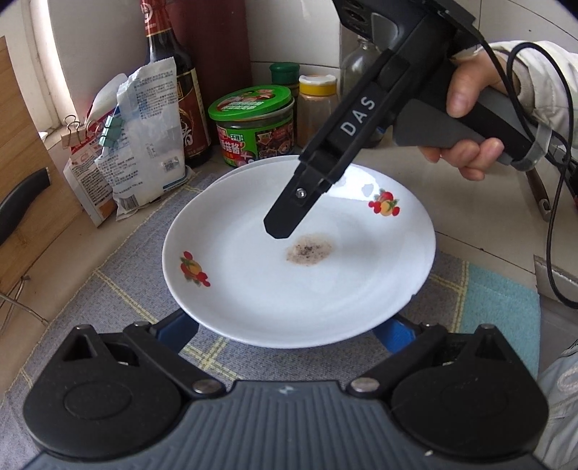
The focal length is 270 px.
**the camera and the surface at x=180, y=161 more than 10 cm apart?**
yes

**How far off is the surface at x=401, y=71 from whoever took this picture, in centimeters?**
9.8

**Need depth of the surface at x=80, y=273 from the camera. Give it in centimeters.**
22.7

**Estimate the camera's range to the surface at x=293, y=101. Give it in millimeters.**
288

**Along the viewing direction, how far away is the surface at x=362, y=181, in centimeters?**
20.2

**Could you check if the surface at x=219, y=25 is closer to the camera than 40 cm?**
yes

